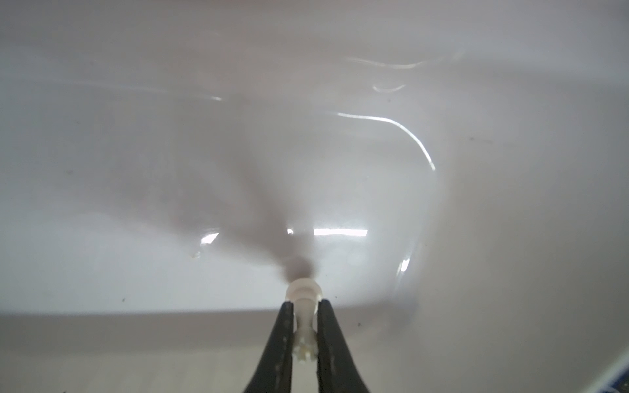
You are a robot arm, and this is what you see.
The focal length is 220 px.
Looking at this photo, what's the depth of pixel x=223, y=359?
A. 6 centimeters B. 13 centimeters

B

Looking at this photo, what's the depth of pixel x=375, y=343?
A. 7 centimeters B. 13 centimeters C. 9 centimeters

B

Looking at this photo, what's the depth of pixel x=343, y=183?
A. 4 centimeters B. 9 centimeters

B

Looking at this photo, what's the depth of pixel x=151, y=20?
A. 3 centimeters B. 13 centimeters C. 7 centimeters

C

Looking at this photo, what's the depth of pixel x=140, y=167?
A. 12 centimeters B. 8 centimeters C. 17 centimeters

B

